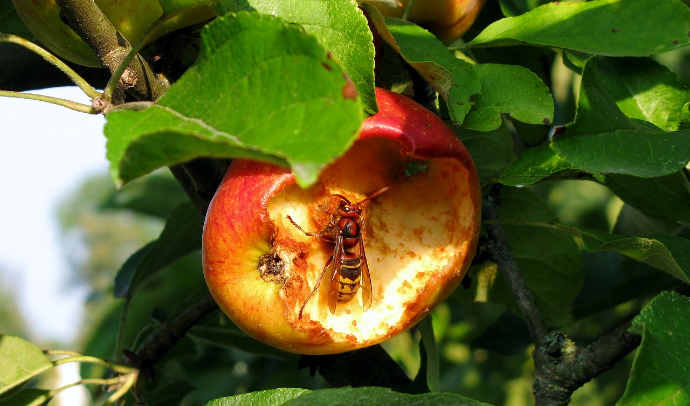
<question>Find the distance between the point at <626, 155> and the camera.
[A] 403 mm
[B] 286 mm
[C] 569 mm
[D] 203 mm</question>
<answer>D</answer>
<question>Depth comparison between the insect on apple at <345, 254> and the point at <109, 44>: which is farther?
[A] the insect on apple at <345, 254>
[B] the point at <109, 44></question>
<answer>A</answer>
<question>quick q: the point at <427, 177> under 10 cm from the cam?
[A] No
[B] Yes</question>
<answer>A</answer>
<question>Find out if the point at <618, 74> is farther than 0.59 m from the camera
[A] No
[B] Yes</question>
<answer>A</answer>
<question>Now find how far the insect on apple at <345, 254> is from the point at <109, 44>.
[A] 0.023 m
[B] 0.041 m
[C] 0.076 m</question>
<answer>C</answer>
